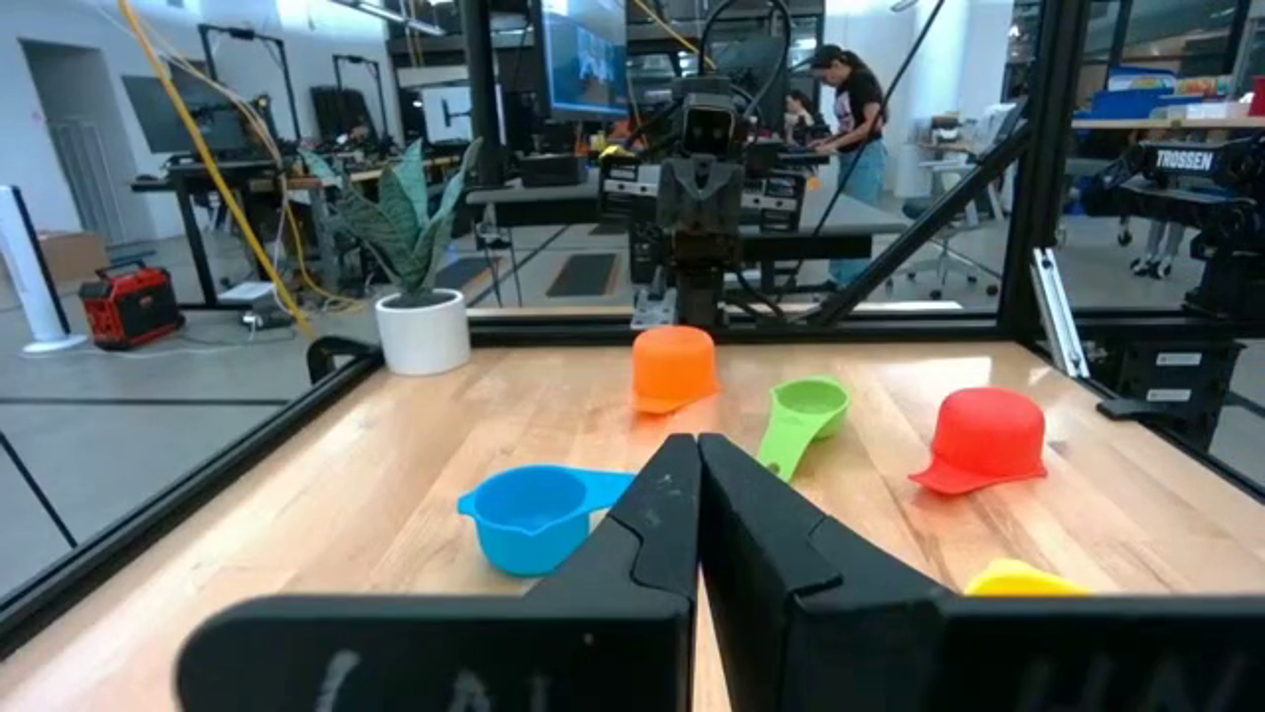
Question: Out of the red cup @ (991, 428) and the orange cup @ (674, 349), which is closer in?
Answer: red cup

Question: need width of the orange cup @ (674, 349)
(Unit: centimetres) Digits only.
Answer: 7.5

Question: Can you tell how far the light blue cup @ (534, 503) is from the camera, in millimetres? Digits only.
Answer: 412

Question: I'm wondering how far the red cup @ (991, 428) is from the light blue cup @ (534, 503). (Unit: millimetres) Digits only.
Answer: 323

